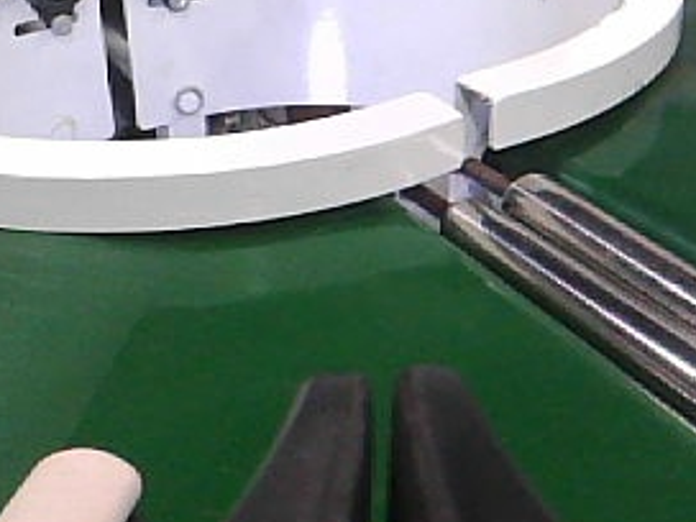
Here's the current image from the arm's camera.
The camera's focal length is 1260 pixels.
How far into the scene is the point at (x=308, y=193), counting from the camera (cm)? I'd say 63.5 cm.
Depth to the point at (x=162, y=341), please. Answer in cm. Around 56.1 cm.
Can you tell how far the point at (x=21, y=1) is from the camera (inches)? Its depth is about 40.8 in.
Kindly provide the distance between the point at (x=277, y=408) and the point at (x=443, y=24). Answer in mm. 643 mm or so.
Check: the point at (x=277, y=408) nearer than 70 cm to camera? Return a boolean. true
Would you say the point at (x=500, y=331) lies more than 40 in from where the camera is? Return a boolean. false
